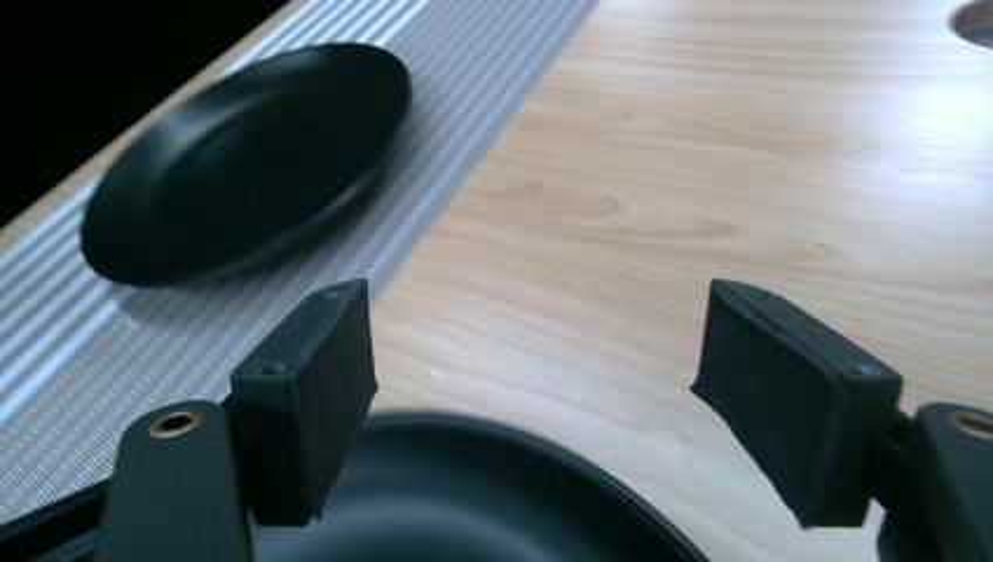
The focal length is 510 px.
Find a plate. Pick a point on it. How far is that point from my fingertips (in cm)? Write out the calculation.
Where the fingertips would meet: pixel (535, 310), depth ≈ 11.2 cm
Plate: pixel (249, 169), depth ≈ 32.4 cm
Forward = object depth − fingertip depth = 32.4 − 11.2 = 21.2 cm
Right of the fingertips ≈ -16.6 cm
Down from the fingertips ≈ -7.7 cm
Straight-line distance = √(forward² + right² + down²) = √(21.2² + (-16.6)² + (-7.7)²) = 28.0 cm
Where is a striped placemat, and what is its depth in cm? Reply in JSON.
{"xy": [115, 350], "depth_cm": 26.2}
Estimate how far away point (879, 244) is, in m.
0.190
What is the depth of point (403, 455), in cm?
17.1
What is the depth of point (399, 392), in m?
0.205
